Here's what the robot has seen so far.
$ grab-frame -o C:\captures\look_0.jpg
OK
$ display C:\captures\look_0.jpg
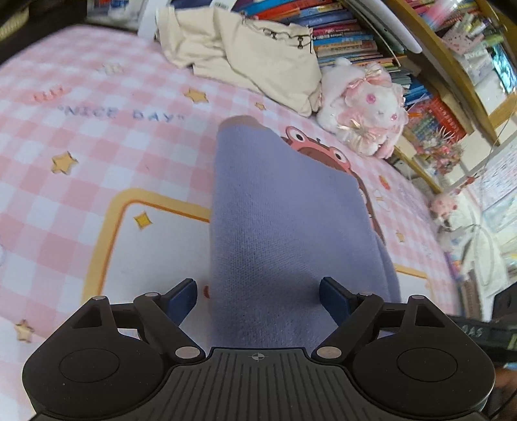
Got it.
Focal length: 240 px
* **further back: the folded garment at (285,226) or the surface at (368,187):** the surface at (368,187)
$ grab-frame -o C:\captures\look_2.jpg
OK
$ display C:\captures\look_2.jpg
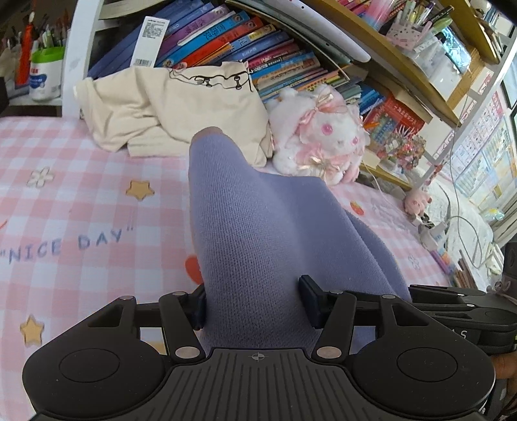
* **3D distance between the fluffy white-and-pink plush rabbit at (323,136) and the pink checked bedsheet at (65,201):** 381 millimeters
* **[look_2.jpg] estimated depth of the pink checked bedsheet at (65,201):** 201 millimeters
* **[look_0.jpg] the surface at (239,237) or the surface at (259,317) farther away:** the surface at (239,237)
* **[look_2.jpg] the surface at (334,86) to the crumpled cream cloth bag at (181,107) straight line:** 341 millimeters
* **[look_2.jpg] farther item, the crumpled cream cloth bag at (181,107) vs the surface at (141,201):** the crumpled cream cloth bag at (181,107)
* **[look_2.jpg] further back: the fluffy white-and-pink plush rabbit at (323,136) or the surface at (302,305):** the fluffy white-and-pink plush rabbit at (323,136)
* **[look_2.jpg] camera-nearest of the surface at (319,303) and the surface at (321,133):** the surface at (319,303)
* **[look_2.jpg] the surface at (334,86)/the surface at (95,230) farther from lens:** the surface at (334,86)
